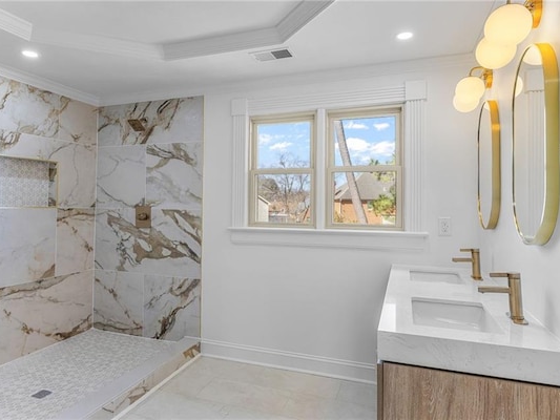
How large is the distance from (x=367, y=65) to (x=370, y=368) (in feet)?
7.27

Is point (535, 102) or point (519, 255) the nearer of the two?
point (535, 102)

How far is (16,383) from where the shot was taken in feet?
7.65

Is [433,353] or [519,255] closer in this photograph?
[433,353]

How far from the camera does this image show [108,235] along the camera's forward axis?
3.35 metres

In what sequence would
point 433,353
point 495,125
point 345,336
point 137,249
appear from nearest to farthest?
point 433,353
point 495,125
point 345,336
point 137,249

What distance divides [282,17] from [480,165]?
1545 mm

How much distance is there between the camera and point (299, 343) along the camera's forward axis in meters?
2.78

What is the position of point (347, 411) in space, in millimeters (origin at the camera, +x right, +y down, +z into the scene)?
(417, 1260, 2231)

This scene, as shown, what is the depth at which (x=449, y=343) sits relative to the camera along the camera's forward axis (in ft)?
3.74

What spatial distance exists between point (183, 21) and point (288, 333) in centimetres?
233

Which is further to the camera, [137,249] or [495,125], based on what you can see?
[137,249]

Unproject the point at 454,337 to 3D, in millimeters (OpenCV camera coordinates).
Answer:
(552, 406, 1150)

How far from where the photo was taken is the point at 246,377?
2.62m

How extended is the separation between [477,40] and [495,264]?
1.37 meters

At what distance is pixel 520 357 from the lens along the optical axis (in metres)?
1.09

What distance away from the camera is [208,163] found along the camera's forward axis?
304cm

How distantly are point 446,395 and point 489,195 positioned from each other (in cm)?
136

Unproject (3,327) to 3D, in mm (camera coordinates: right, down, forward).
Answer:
(-2115, 896, 2601)

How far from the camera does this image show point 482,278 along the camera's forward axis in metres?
2.12

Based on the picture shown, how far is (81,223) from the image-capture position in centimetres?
326

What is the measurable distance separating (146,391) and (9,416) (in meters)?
0.75

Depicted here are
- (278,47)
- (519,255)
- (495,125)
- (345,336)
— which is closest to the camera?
(519,255)
